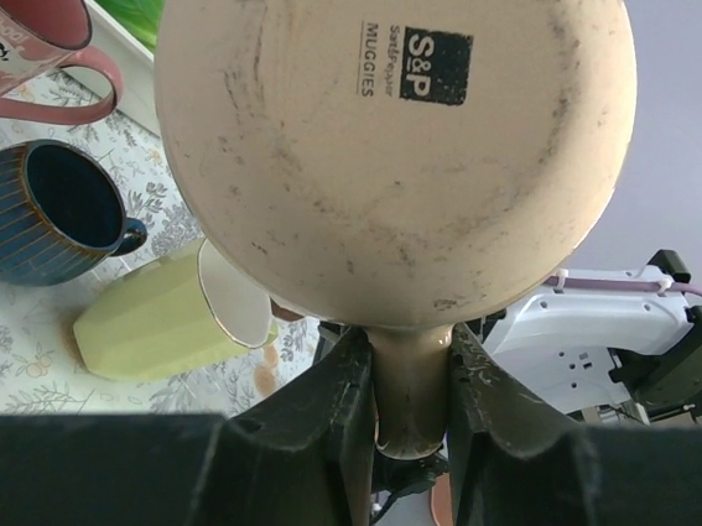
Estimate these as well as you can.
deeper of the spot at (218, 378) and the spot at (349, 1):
The spot at (218, 378)
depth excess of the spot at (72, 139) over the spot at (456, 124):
15.1 inches
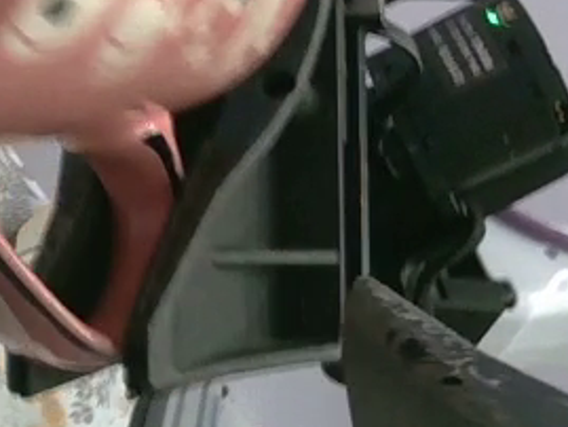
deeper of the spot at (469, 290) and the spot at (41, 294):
The spot at (469, 290)
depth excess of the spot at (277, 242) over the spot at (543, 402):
4.7 inches
